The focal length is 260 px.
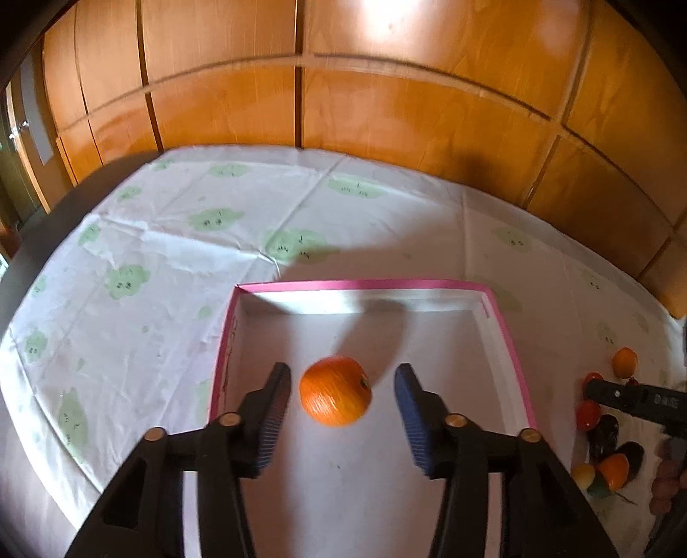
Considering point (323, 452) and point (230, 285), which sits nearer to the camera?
point (323, 452)

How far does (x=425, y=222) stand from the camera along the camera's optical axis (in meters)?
0.265

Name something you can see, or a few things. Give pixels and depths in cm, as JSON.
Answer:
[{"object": "round orange", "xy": [335, 397], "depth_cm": 10.7}]

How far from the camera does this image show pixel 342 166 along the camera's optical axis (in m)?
0.327

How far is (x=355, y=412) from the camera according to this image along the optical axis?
110mm

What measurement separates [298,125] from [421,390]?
1.378 ft

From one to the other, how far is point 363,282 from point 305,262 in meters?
0.063

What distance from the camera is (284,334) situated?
177mm

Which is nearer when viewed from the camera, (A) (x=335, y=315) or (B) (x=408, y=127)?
(A) (x=335, y=315)

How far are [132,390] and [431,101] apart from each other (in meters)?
0.454

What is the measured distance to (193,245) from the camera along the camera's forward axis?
8.93 inches

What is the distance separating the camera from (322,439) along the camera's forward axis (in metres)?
0.137

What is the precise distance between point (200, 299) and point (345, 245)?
0.133 metres

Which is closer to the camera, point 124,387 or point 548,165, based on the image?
point 124,387

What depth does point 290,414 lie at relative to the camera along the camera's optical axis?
0.475 ft

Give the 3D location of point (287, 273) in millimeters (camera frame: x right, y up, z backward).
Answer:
(-44, 21, -209)

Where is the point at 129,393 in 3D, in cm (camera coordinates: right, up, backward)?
(-15.8, -6.9, -14.0)

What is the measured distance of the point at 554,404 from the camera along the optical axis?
6.05 inches
